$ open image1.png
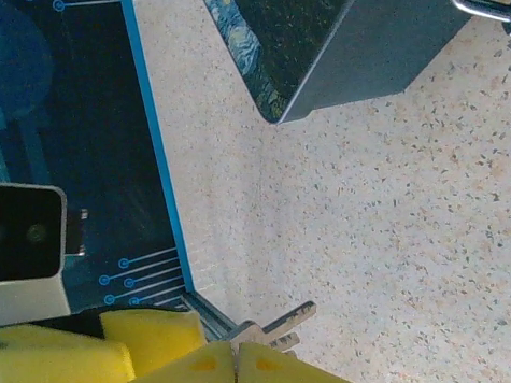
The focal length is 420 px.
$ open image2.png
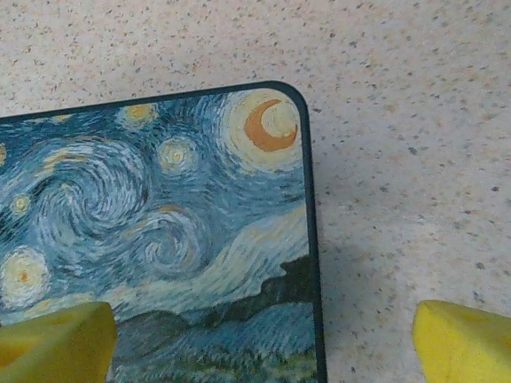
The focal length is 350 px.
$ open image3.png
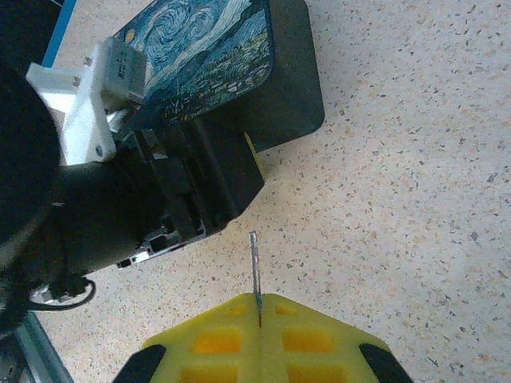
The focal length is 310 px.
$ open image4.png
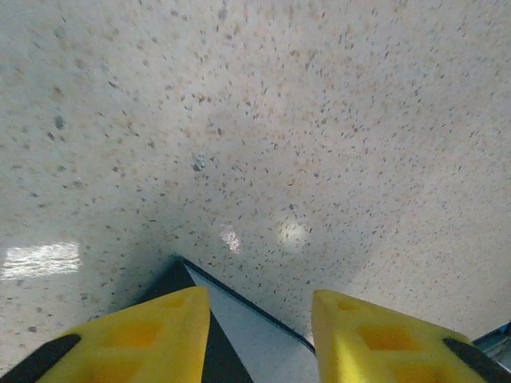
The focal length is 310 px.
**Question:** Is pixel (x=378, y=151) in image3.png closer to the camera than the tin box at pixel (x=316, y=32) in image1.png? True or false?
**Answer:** False

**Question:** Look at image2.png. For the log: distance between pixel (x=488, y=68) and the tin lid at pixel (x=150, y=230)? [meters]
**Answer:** 0.193m

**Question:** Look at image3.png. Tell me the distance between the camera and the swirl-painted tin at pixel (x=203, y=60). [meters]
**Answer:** 0.200m

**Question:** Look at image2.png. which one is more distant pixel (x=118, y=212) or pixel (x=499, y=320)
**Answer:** Pixel (x=118, y=212)

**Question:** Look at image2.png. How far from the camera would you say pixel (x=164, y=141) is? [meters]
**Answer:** 0.132m

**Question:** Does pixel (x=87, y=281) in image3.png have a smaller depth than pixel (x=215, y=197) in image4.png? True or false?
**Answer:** True

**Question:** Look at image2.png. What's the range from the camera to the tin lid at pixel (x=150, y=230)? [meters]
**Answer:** 0.127m

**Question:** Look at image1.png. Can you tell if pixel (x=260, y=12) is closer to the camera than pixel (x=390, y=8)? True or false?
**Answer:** False

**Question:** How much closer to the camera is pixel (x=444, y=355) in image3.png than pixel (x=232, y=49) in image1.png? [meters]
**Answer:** 0.046m

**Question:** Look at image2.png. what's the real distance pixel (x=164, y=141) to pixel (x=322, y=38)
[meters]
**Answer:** 0.131m

